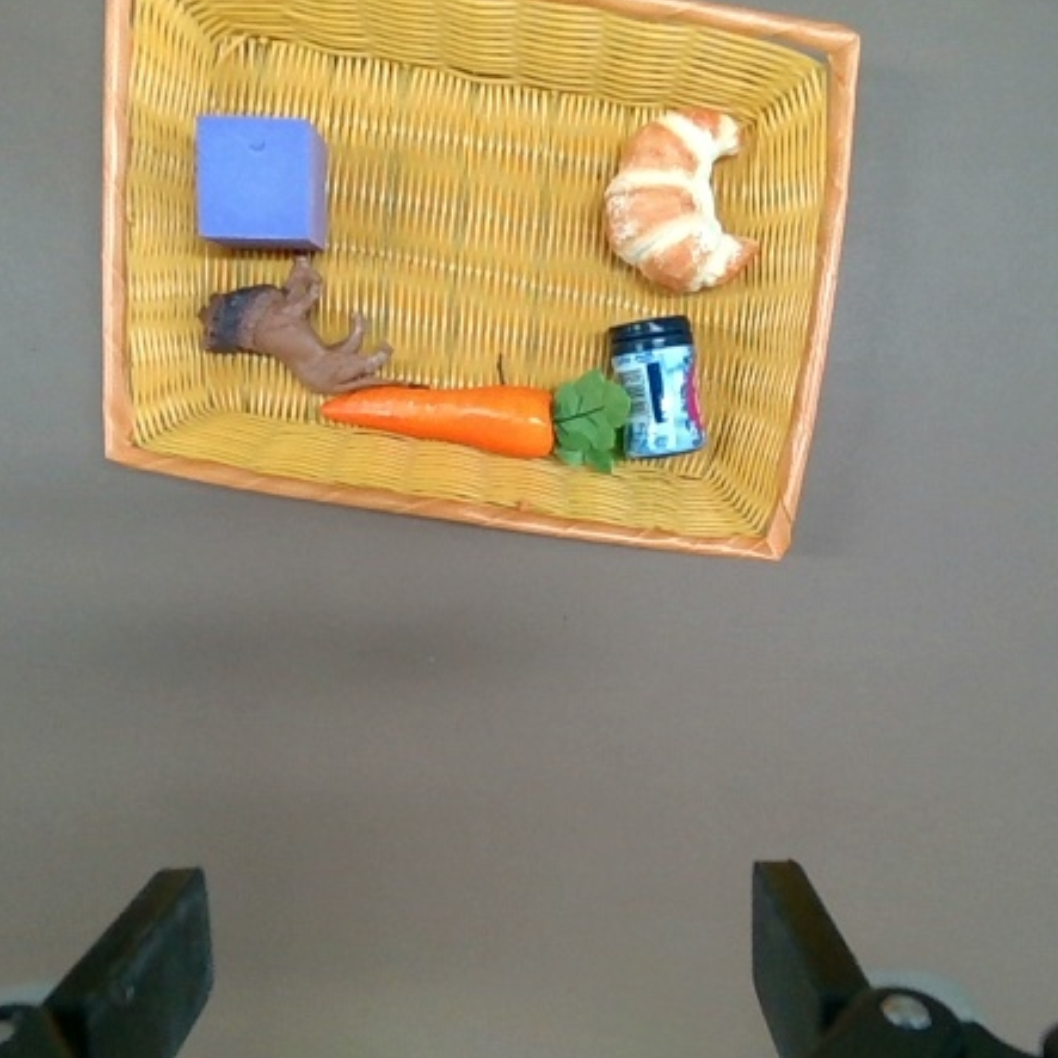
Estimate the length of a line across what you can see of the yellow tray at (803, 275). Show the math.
Physical span ≈ 39.7 cm
Edge pixels: (104, 196), (833, 292)
Span in the image = sqrt((833 - 104)^2 + (292 - 196)^2) = 735 px
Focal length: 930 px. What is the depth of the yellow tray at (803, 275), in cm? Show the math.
Depth = focal length * physical span / span in the image = 930 * 39.7 / 735 = 50.2 cm
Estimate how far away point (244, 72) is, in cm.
53.6
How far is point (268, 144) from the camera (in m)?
0.491
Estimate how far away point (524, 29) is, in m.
0.503
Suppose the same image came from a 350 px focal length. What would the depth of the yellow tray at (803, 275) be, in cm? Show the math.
Depth = focal length * physical span / span in the image = 350 * 39.7 / 735 = 18.9 cm
